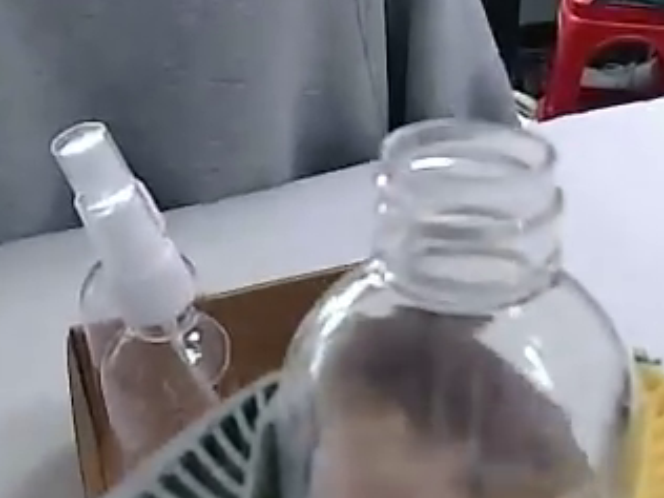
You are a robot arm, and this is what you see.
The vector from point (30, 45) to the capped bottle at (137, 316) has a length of 0.271 m.
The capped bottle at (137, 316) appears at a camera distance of 0.307 m.
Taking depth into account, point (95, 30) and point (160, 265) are 0.270 m apart.
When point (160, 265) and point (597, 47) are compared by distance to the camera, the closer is point (160, 265).
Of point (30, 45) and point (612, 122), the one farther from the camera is point (612, 122).
